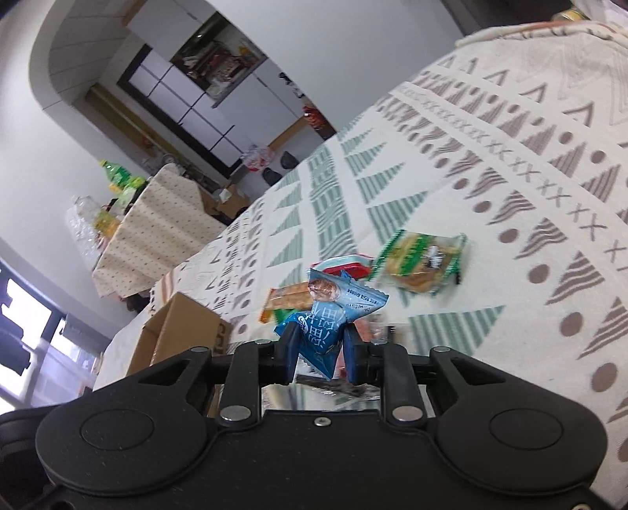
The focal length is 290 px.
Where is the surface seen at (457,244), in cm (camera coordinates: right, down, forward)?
(10.8, -1.1, 21.9)

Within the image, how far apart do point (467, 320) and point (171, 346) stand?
32.0 cm

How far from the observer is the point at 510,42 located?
12.13 inches

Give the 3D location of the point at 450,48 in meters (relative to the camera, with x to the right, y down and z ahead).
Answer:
(0.687, -1.125, 1.165)

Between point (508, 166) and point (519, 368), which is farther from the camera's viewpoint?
point (508, 166)

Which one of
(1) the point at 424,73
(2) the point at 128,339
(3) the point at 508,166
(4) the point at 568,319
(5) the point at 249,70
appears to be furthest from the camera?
(5) the point at 249,70

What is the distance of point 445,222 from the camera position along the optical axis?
0.260 m

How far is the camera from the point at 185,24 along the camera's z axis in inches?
72.26

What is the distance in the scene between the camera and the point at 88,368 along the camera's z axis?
197.8cm

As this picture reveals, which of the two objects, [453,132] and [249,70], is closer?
[453,132]

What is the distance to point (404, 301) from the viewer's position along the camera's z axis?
0.238m

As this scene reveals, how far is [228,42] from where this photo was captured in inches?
91.07

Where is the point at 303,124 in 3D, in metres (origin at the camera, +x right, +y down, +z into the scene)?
(-0.178, -1.247, 2.549)

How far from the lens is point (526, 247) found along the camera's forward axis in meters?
0.183

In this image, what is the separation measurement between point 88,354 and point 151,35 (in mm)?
3059

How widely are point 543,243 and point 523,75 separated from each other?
280 millimetres

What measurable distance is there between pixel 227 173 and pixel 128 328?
9.123ft

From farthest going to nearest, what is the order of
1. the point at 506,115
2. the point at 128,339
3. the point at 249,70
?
the point at 249,70
the point at 128,339
the point at 506,115

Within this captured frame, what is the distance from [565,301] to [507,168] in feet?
0.509

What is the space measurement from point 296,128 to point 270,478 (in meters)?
2.851

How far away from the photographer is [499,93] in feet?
0.957

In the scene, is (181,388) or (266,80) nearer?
(181,388)

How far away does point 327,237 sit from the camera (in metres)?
0.391
